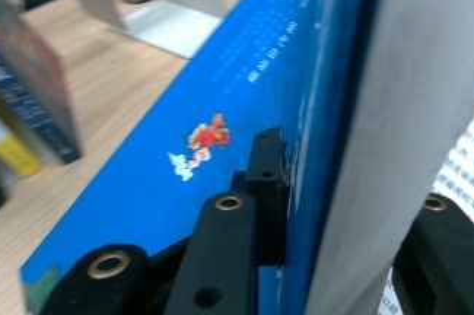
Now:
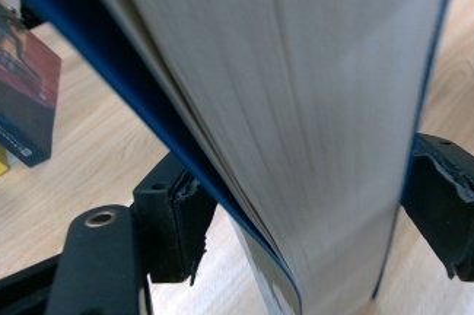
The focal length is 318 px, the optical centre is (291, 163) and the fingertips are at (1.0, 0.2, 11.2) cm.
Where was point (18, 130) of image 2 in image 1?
[63, 131]
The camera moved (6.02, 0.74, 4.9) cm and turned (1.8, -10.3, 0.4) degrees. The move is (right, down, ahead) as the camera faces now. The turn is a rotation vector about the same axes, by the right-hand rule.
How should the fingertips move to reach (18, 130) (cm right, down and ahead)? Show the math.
Same point in image 1: (63, 131)
Lens distortion: small
Corrected for the turn = (63, 131) rotated by (-1.8, 10.3, -0.4) degrees = (141, 145)
Shift in x = 141 - 18 = 123 px
Pixels from centre = 141 - 291 = -150 px
Depth = (focal length * move right - pixels from centre * move ahead) / shift = (318 * 6.02 - (-150) * 4.9) / 123 = (1914.36 - (-735)) / 123 = 2649.36 / 123 = 21.5 cm
Right of the camera: about -18.7 cm
Down from the camera: about -2.3 cm
From the fingertips = (right, down, depth) - fingertips = (-18.7, -2.3, 21.5) - (1.0, 0.2, 11.2) = (-19.7, -2.5, 10.3) cm
If I closed now, would that point be between the fingertips? no
